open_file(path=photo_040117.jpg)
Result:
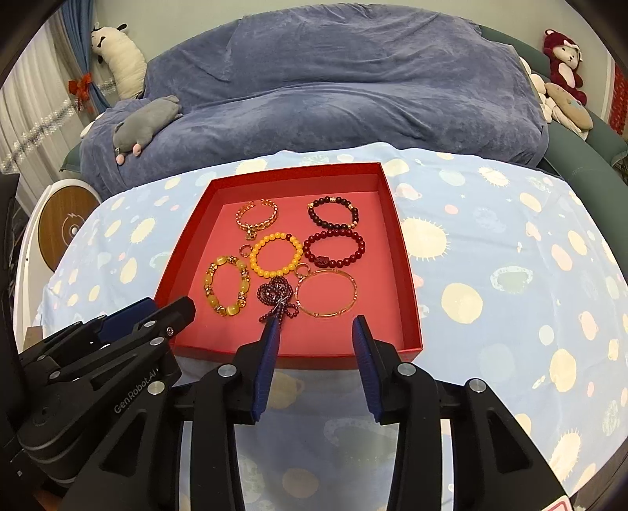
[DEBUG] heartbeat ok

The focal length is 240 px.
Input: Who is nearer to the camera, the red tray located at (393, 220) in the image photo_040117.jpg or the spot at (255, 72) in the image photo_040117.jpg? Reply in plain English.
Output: the red tray located at (393, 220) in the image photo_040117.jpg
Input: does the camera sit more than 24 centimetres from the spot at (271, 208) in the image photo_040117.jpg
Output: Yes
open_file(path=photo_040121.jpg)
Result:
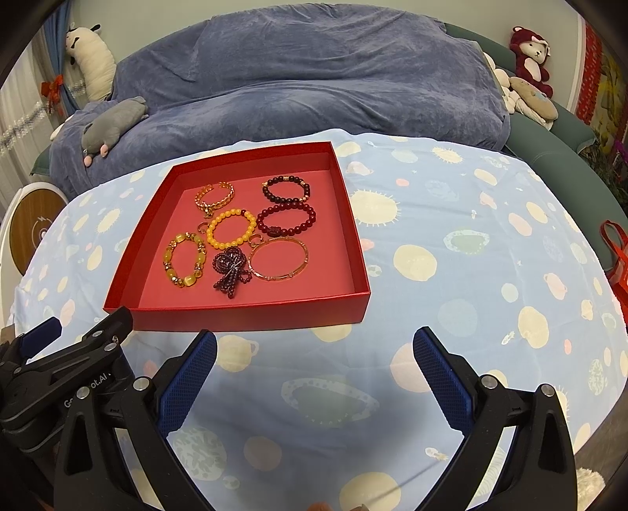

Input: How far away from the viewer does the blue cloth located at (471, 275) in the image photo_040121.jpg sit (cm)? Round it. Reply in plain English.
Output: Approximately 22 centimetres.
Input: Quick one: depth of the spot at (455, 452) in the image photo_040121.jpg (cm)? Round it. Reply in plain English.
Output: The depth is 12 centimetres.
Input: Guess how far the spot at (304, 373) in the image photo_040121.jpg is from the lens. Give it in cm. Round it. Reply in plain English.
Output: It's roughly 18 centimetres from the lens.
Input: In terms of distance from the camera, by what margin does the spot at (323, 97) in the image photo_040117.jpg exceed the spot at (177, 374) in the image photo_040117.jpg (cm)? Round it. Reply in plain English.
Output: My estimate is 66 centimetres.
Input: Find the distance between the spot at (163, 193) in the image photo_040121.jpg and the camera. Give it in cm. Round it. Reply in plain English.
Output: 28 centimetres.
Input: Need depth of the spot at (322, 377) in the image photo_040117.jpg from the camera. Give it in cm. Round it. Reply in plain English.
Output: Depth: 19 centimetres.
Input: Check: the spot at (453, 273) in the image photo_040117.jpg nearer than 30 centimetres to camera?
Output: Yes
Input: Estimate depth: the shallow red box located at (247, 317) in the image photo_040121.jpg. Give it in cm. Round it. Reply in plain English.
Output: That's 17 centimetres.
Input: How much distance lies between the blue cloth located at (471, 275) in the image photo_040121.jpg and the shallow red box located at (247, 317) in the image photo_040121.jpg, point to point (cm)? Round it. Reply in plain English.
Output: About 22 centimetres apart.
